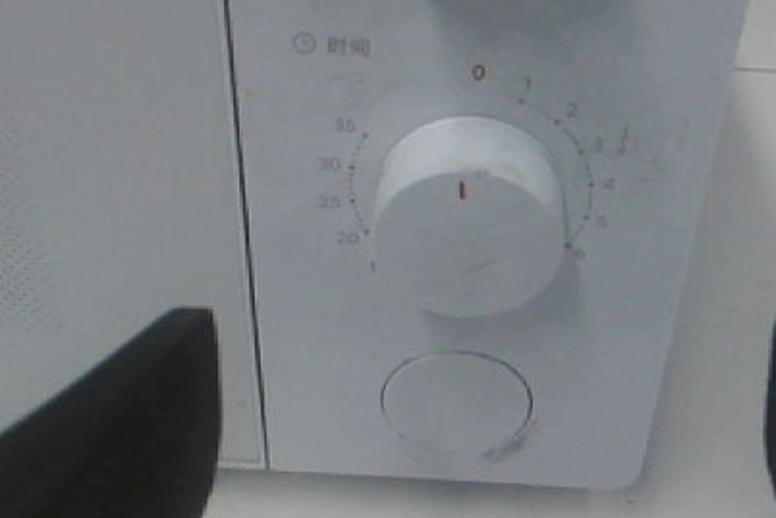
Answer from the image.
distance camera to the round button: 229 mm.
vertical end effector jog to the round button in wrist frame: Down: 71 mm.
